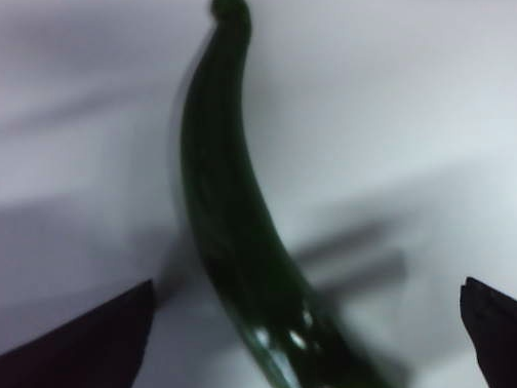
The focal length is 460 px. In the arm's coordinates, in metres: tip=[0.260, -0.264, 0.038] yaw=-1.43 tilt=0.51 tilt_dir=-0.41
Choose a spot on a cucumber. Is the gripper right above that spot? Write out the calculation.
Cucumber: pixel (245, 243)
Where the gripper would land: (308, 296)
Gap right in the picture: about -0.019 m
Gap up in the picture: about 0.015 m
Picture right, in the arm's axes = (cos(yaw), sin(yaw)) = (cos(-1.43), sin(-1.43)) = (0.140, -0.990)
Picture up, in the arm's axes = (-sin(yaw), cos(yaw)) = (0.990, 0.140)
Move = gap right * picture right + gap up * picture up = -0.019 * (0.140, -0.990) + 0.015 * (0.990, 0.140) = (0.012, 0.021) m
Target = tip + move = (0.260, -0.264) + (0.012, 0.021) = (0.272, -0.243) m
Distance to move = sqrt(0.012^2 + 0.021^2) = 0.024 m
Lined up (within 0.02 m)? 0.024 >= 0.02, so no
